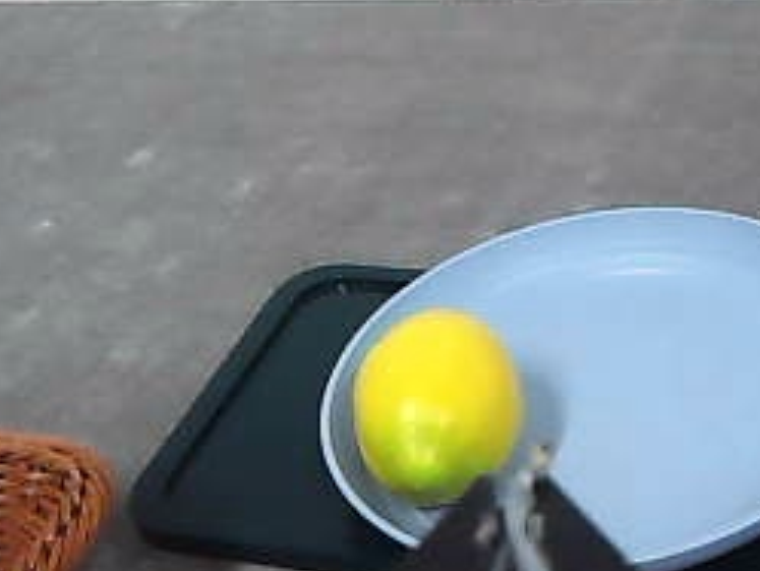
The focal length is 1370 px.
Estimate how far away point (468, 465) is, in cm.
44.1
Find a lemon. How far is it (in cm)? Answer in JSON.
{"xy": [437, 389], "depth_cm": 44.0}
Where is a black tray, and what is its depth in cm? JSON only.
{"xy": [233, 487], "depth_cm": 49.4}
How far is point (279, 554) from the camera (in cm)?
46.3
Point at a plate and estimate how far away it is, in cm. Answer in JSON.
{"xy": [703, 355], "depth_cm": 50.4}
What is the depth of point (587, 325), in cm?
52.8
